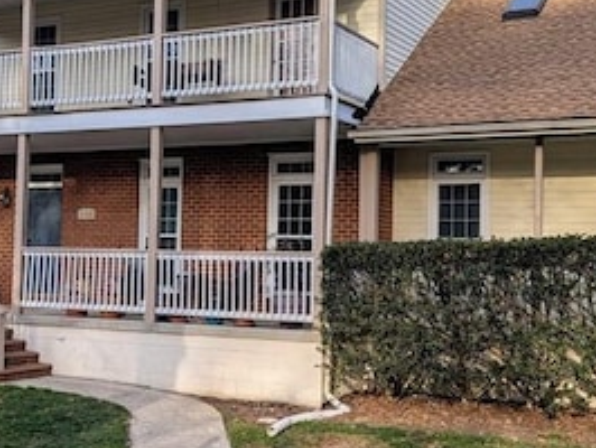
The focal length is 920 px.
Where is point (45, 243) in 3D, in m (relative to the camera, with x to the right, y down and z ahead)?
(-4.67, 0.35, 16.71)

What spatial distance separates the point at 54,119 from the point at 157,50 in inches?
79.8

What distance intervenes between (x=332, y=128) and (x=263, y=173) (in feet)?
9.02

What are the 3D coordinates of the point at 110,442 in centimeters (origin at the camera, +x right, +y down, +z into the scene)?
(-184, 214, 895)

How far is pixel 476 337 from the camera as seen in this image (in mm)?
10176

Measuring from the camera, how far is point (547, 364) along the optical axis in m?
9.89

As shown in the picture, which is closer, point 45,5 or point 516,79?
point 516,79

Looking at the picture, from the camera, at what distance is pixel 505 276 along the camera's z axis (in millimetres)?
10149

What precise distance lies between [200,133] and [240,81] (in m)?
1.40

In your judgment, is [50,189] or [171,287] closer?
[171,287]

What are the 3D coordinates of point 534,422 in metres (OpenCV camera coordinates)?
(2.39, 2.02, 9.79)

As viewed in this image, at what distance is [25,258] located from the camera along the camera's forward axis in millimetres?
13579

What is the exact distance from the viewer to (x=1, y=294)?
16.8 metres

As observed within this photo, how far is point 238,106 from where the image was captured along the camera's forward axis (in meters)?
12.4

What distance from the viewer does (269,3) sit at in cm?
1480

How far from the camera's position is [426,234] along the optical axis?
46.2 ft

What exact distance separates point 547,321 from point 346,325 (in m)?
2.25

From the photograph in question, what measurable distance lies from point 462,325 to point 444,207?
4.16 m

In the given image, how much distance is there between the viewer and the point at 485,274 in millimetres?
10230

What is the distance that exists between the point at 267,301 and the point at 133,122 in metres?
3.34
